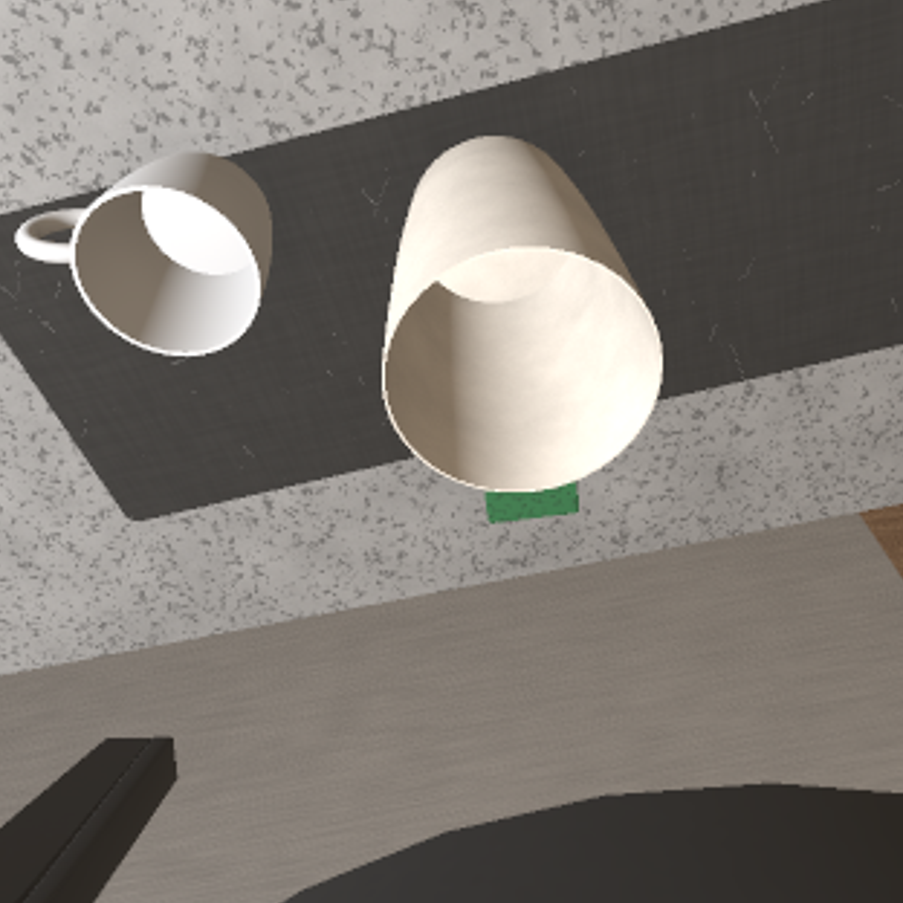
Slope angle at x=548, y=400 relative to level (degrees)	88 deg
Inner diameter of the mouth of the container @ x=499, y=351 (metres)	0.113 metres
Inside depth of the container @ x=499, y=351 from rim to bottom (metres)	0.181 metres
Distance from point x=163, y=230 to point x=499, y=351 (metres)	0.205 metres
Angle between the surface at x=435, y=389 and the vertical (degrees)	1 deg
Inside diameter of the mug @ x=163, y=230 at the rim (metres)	0.084 metres
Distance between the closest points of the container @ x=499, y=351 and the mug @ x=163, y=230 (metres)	0.066 metres
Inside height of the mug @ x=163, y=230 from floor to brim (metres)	0.083 metres
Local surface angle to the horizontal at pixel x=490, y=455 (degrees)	90 deg
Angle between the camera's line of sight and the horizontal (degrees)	55 deg
